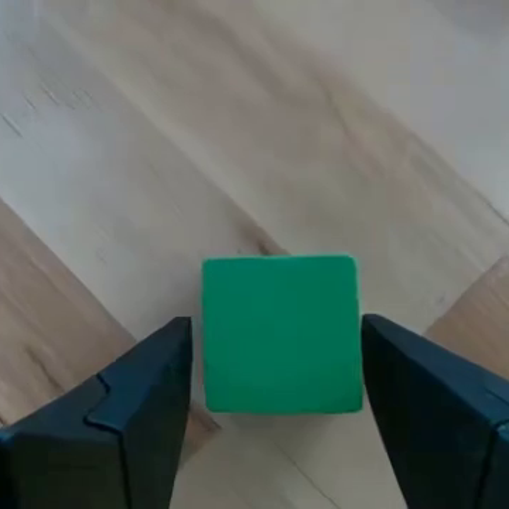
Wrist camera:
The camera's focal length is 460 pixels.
up or down, tool frame, gripper line to the green block, how far
Use millimeters.
Target offset 13 mm up.
how much do we shift the wrist sideways to center the fingers on the green block
Use millimeters.
Should be 2 mm to the left.
